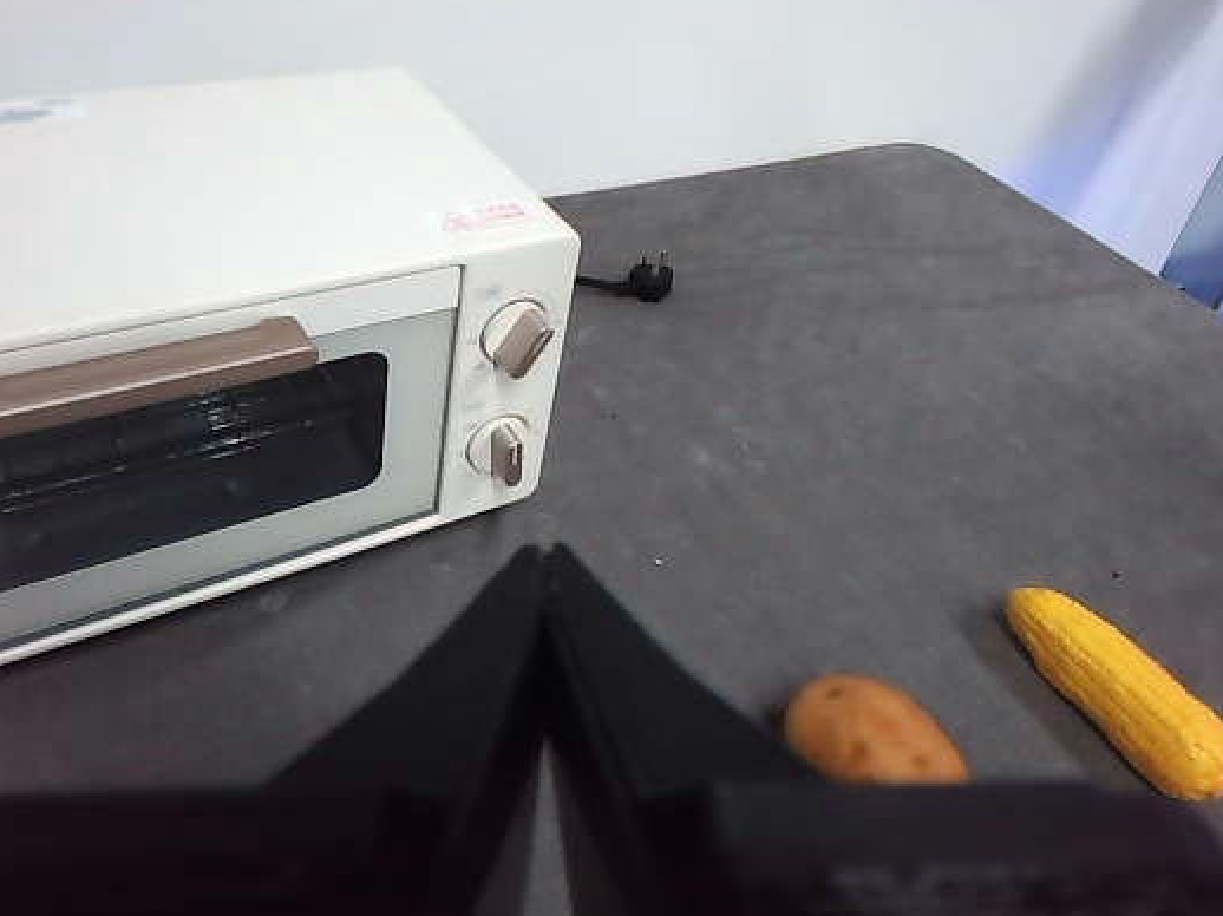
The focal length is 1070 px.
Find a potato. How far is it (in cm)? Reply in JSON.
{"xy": [877, 735], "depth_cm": 48.5}
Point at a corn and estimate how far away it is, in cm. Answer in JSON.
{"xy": [1120, 690], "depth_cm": 55.4}
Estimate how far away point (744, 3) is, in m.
0.95
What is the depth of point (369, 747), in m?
0.08
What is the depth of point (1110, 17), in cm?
123.4
